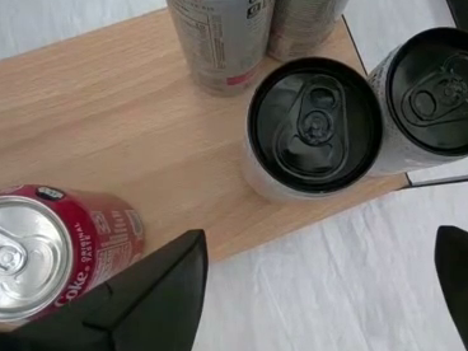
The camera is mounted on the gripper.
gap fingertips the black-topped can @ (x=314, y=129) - 0.064 metres
